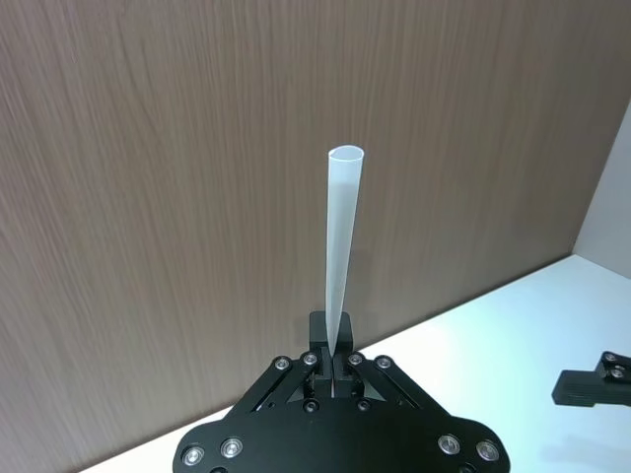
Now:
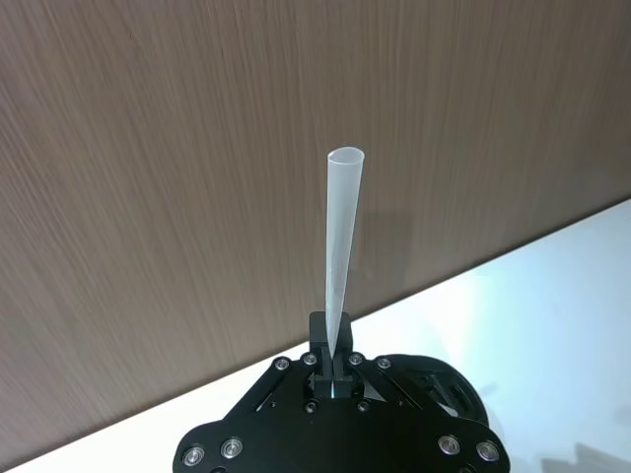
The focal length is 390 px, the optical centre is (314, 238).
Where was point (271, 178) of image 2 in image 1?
[258, 243]
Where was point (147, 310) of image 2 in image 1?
[138, 356]
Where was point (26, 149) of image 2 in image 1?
[57, 218]
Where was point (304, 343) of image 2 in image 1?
hidden
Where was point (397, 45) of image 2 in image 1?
[366, 140]
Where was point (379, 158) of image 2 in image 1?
hidden
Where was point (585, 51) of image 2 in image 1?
[513, 145]
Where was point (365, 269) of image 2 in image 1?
hidden
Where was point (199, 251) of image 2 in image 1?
[191, 304]
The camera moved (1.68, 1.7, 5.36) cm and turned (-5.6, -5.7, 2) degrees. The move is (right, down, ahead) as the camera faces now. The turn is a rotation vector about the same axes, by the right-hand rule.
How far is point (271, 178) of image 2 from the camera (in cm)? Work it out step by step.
Same point in image 1: (258, 243)
Lens distortion: small
With the camera's turn undone = (258, 243) rotated by (5.6, 5.7, -2) degrees = (297, 206)
Shift in y = 206 − 178 = 28 px
Pixels from centre = 206 − 238 = -32 px
Depth = (focal length × move down − pixels from centre × move ahead) ÷ shift = (390 × 1.7 − (-32) × 5.36) ÷ 28 = (663 − (-171.52)) ÷ 28 = 834.52 ÷ 28 = 29.8 cm
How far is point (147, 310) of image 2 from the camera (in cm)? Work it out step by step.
Same point in image 1: (138, 356)
Lens distortion: small
With the camera's turn undone = (138, 356) rotated by (5.6, 5.7, -2) degrees = (190, 317)
Shift in x = 190 − 147 = 43 px
Pixels from centre = 190 − 314 = -124 px
Depth = (focal length × move right − pixels from centre × move ahead) ÷ shift = (390 × 1.68 − (-124) × 5.36) ÷ 43 = (655.2 − (-664.64)) ÷ 43 = 1319.84 ÷ 43 = 30.7 cm
